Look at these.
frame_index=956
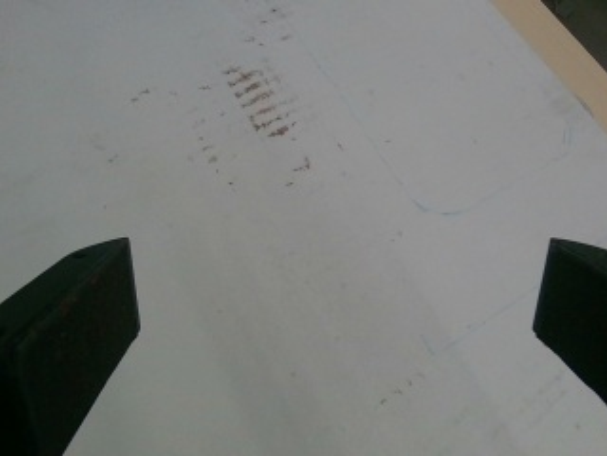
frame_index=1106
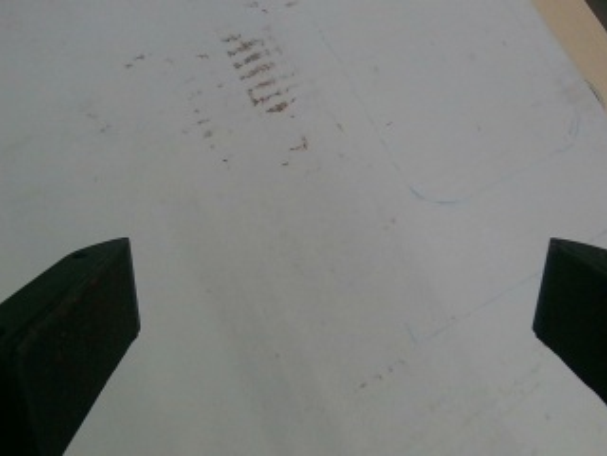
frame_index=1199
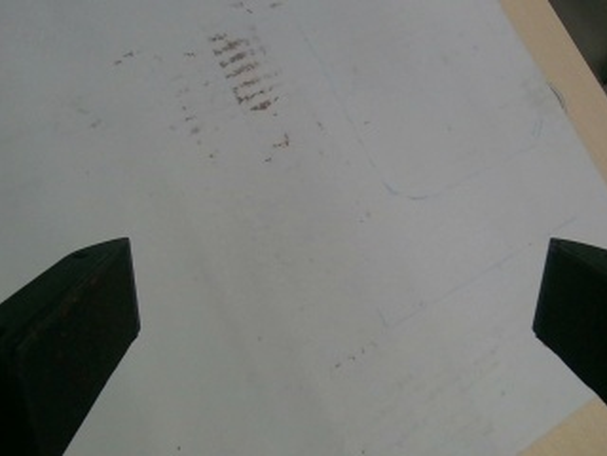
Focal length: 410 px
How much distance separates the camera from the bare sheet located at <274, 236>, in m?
0.295 m.
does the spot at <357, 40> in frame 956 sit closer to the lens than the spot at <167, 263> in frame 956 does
No.
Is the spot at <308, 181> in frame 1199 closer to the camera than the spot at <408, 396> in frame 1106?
No.
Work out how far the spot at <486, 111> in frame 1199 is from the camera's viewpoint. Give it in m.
0.365 m.
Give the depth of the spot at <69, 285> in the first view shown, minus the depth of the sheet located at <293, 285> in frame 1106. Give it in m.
-0.198 m.
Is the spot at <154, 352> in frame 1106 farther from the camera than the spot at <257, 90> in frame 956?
No.
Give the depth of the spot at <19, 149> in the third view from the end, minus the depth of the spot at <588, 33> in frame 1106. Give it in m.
-0.120 m.
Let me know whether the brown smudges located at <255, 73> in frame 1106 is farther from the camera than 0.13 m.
Yes.
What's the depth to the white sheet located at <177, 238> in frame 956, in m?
0.268 m.
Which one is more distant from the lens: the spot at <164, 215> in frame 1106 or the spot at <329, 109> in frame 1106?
The spot at <329, 109> in frame 1106.
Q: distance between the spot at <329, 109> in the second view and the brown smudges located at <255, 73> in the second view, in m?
0.061 m.
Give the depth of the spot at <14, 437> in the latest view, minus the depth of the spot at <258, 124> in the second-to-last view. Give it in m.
-0.237 m.
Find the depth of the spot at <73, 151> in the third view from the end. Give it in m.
0.279 m.
